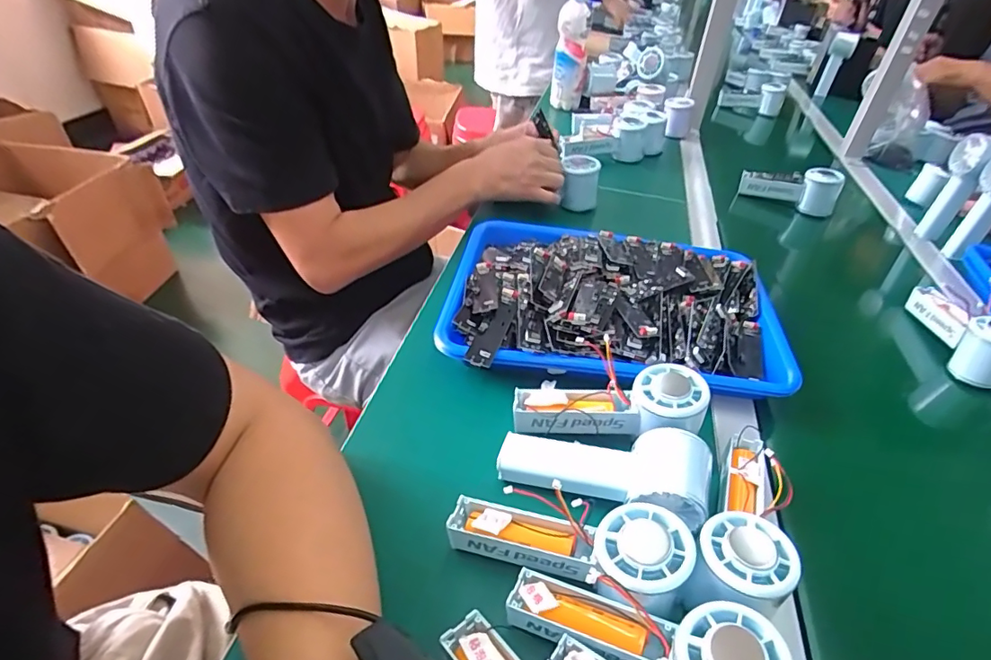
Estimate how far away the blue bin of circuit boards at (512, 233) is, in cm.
53.2
